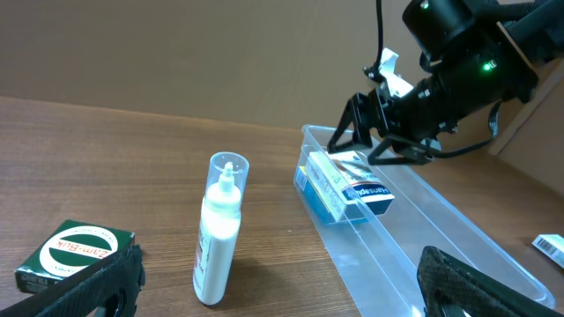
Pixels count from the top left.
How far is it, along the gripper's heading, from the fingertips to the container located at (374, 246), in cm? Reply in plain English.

The container located at (374, 246) lies ahead of the gripper tips, along the gripper axis, by 13.6 centimeters.

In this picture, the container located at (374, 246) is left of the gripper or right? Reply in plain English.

To grasp the container located at (374, 246), the jaws have to slide right.

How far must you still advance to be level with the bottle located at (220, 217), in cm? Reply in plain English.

The approach-axis offset between the TCP and the bottle located at (220, 217) is 10.3 centimeters.

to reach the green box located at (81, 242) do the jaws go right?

No

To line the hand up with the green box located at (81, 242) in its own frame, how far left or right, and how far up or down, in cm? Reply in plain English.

To line the gripper up with the green box located at (81, 242) in its own frame, it should move 17.9 centimeters to the left and 10.6 centimeters down.

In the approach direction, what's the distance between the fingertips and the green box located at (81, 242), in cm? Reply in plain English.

The approach depth from the fingertips to the green box located at (81, 242) is about 12.3 centimeters.

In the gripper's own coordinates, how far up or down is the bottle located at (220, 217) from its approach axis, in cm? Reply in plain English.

The up/down offset of the bottle located at (220, 217) from the tool axis, in the end effector's frame, is 6.1 centimeters down.

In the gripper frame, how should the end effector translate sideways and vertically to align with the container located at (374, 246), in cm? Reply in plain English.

The alignment correction needed for the container located at (374, 246) in the gripper's frame is 8.8 centimeters to the right and 12.2 centimeters down.

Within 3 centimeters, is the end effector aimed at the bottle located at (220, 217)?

No

